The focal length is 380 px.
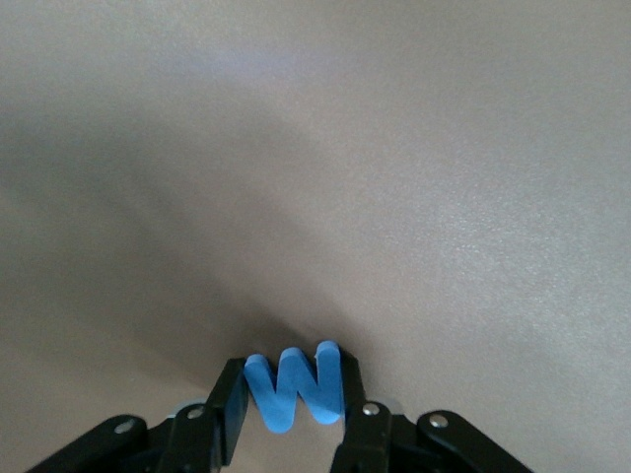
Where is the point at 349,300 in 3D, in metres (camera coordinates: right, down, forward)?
(0.013, 0.025, 0.154)

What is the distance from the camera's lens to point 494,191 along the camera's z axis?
147 mm

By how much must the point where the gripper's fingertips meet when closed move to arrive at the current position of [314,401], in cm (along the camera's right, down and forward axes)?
(0.9, 0.4, -1.6)

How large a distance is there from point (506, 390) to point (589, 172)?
0.09 metres

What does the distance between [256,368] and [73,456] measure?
0.07 metres

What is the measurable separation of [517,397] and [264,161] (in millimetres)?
140

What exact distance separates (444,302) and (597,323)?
61 millimetres

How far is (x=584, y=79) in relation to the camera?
0.14 m

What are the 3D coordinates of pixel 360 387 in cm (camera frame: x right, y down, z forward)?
(1.5, 5.2, 13.3)

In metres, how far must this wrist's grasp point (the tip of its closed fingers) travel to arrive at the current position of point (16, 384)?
0.12

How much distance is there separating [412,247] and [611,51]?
10.2cm

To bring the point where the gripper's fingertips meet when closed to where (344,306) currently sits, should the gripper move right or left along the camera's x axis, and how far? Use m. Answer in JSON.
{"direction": "right", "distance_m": 0.022}

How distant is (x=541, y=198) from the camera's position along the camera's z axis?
0.15 metres

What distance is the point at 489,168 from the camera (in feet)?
0.48

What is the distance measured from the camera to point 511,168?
146mm

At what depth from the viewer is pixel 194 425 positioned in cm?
11.0

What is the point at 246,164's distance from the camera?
151 millimetres

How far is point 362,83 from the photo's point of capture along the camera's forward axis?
5.73 inches

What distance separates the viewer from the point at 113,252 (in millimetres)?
158

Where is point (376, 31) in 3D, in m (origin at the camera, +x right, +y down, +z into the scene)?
(0.022, -0.078, 0.143)

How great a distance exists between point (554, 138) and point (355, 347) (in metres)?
0.11

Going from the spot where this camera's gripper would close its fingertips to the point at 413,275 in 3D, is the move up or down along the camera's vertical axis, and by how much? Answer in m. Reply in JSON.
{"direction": "up", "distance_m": 0.045}
